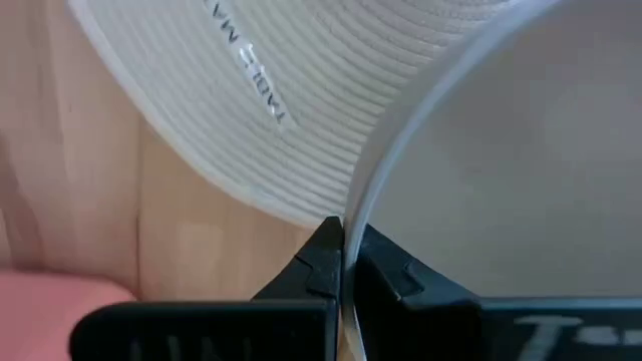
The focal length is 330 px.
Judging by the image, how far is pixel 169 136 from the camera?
166 mm

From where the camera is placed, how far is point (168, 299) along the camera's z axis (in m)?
0.203

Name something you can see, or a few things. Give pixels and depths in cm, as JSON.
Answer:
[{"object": "small white bowl", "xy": [522, 161], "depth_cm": 12.9}]

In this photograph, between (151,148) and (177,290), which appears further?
(177,290)

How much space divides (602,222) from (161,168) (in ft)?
0.676

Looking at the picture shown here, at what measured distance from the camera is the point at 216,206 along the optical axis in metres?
0.178

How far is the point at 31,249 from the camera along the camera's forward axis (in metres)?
0.197

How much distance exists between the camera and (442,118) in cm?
12.1

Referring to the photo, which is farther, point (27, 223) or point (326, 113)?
point (27, 223)

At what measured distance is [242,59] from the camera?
151 mm

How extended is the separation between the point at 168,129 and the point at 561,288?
0.193 meters

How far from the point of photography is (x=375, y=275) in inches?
2.79

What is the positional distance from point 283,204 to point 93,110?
0.107 m

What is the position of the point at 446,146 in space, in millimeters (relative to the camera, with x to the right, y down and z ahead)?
(48, -13, 124)

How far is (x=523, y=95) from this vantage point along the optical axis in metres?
0.123

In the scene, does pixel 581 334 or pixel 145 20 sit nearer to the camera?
pixel 581 334

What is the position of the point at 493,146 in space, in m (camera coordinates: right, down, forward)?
(0.068, -0.013, 0.127)

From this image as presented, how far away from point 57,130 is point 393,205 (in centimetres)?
17.6
